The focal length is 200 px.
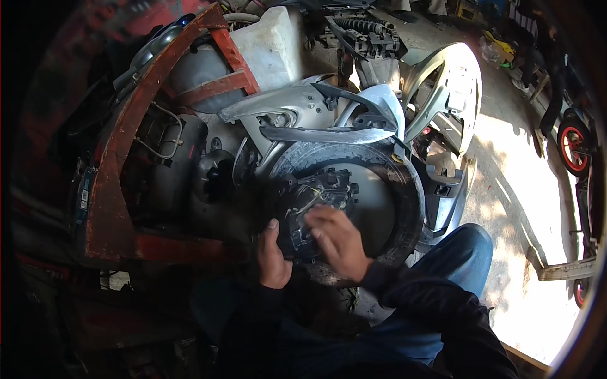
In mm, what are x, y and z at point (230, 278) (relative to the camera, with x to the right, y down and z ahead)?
(-259, 280, 583)

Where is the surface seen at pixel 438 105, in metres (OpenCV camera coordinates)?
(0.463, -0.320, 0.518)

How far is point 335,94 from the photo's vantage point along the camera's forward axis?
26.70 inches

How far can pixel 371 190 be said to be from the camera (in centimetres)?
65.5

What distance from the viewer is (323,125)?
75.6cm

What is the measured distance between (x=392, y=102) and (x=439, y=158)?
1.292 feet

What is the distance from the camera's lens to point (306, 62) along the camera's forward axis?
1.02 meters

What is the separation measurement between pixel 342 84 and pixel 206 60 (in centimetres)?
70.1

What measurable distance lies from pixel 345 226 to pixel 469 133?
0.73 metres

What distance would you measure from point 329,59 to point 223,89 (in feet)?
2.28

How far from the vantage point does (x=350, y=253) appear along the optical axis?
0.990 feet

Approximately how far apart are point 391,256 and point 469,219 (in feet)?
1.68

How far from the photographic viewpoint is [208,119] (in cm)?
100.8

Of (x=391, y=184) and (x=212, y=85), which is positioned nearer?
(x=391, y=184)

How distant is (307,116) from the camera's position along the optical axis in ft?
2.29

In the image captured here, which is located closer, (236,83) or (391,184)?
(391,184)

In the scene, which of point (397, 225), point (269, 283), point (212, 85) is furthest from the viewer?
point (212, 85)

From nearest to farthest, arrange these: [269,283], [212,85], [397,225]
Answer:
[269,283] < [397,225] < [212,85]

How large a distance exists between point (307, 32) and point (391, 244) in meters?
1.36

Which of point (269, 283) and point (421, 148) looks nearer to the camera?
point (269, 283)

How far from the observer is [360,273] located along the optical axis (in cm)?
31.2

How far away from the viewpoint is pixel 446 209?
1.951 ft

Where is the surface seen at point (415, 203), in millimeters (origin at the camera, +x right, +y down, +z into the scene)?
(322, 24, 515)
